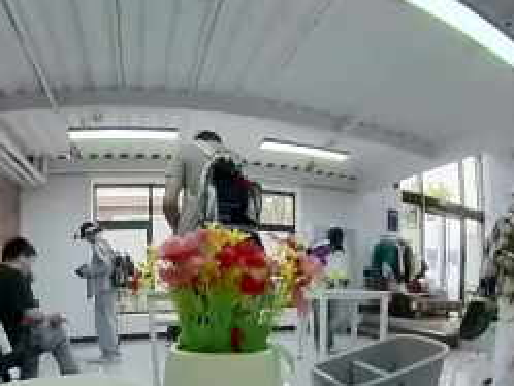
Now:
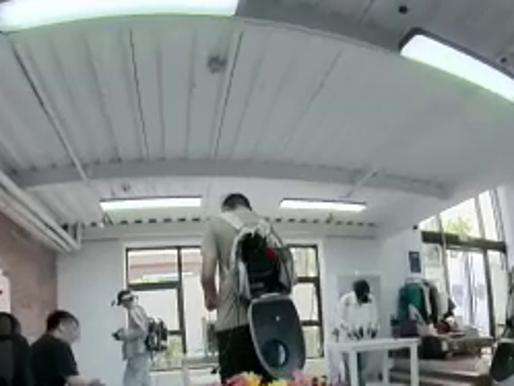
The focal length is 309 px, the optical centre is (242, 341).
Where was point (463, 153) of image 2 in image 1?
[453, 114]
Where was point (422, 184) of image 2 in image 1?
[408, 140]
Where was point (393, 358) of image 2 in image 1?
[362, 312]
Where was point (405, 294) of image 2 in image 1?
[380, 251]
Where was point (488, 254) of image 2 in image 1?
[466, 223]
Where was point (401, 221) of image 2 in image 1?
[383, 177]
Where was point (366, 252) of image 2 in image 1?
[344, 206]
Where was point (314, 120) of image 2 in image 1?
[304, 59]
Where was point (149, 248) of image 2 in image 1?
[119, 186]
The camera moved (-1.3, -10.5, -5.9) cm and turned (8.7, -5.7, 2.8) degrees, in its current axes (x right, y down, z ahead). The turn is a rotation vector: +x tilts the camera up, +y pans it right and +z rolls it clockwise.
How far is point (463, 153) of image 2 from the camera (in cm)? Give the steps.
Same point in image 1: (453, 114)
Lens distortion: too large to triangulate
Depth ≈ 294.6 cm
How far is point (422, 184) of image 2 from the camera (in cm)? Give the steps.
Same point in image 1: (408, 140)
Lens distortion: too large to triangulate
Depth ≈ 377.1 cm
